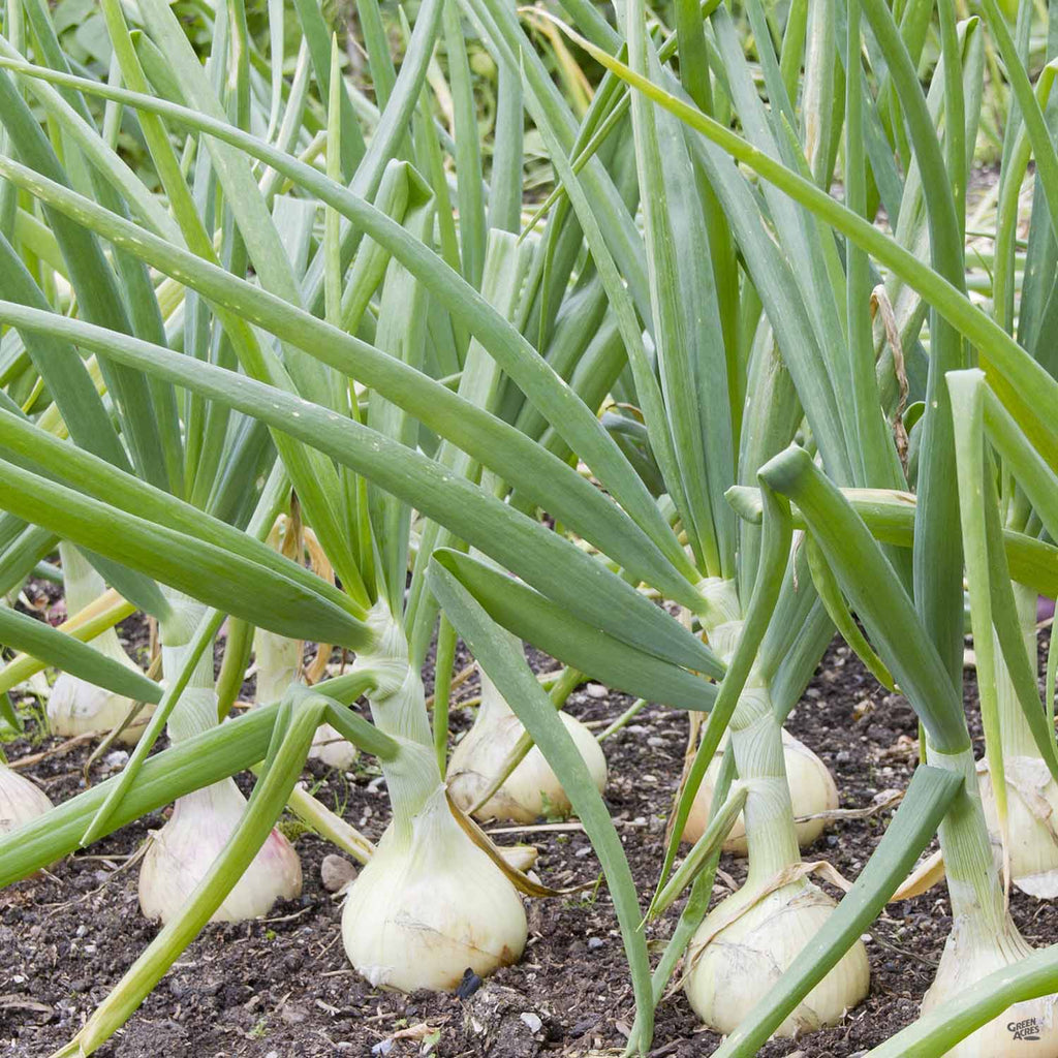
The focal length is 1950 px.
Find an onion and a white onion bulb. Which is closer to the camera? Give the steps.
Onion: at (207, 804), depth ≈ 100.5 cm
White onion bulb: at (431, 908), depth ≈ 90.0 cm
Depths: 90.0 < 100.5
Answer: white onion bulb
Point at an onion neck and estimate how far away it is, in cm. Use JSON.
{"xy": [754, 747], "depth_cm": 85.8}
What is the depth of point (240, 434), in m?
0.97
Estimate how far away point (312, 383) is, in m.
0.87
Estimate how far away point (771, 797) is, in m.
0.86
